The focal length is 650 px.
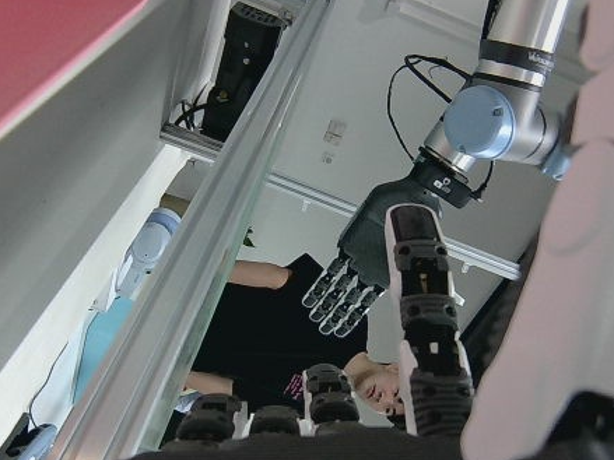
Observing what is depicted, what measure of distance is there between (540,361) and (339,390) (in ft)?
0.473

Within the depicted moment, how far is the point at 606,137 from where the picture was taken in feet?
0.265

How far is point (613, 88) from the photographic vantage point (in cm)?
8.4

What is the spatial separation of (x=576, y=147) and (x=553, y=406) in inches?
1.59

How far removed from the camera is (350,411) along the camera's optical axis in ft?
0.663

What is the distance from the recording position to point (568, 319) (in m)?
0.072

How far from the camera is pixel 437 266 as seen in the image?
0.645 feet

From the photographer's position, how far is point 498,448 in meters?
0.070

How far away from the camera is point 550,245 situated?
0.079m

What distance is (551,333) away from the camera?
7.2cm

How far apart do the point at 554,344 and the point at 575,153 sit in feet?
0.104

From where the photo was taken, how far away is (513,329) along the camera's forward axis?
0.254 ft

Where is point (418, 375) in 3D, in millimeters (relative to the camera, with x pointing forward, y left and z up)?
(190, -33, -43)

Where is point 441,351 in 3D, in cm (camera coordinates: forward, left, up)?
(19.3, -4.0, -3.6)

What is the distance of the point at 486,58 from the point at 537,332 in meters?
0.655

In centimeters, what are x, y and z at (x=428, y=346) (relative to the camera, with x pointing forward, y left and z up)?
(19.6, -3.7, -3.5)
